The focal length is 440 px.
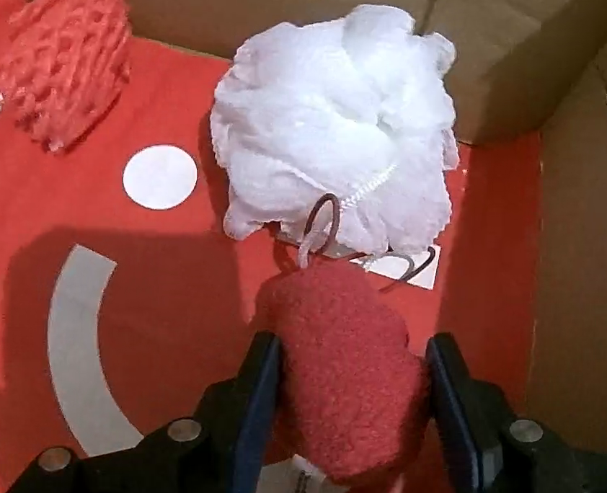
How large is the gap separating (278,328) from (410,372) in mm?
40

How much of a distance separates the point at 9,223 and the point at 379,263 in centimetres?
15.6

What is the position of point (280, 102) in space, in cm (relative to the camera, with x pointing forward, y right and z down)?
(13.0, -0.8, -4.3)

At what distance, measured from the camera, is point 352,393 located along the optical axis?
0.316 feet

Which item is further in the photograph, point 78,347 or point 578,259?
point 78,347

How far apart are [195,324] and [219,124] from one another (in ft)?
0.23

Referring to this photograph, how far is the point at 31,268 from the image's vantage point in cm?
15.1

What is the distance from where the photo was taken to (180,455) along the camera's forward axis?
6.9 centimetres

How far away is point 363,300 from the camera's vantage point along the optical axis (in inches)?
4.65

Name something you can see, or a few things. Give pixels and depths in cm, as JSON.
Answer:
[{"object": "red fuzzy plush", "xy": [349, 375], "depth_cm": 9.9}]

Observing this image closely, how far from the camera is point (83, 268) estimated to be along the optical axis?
154 mm

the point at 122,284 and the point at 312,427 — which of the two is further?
the point at 122,284

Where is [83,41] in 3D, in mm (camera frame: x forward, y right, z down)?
(153, -92, -82)

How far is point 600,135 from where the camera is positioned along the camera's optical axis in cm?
12.5

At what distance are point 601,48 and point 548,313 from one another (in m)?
0.10

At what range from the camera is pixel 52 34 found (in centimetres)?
14.4

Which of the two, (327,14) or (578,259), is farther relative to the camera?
(327,14)

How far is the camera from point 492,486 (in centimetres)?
6.2
